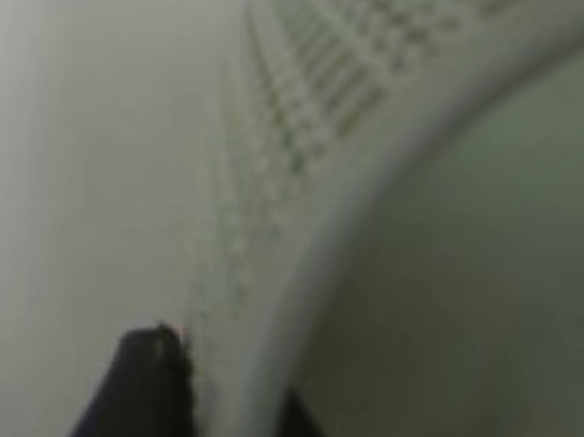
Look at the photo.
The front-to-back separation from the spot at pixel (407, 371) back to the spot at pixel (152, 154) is 3.0 cm.
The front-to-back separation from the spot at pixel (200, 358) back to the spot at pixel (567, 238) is 6.7 cm.
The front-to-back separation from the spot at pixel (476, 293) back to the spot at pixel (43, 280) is 3.3 cm.
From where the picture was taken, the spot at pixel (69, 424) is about 22.2 cm away.
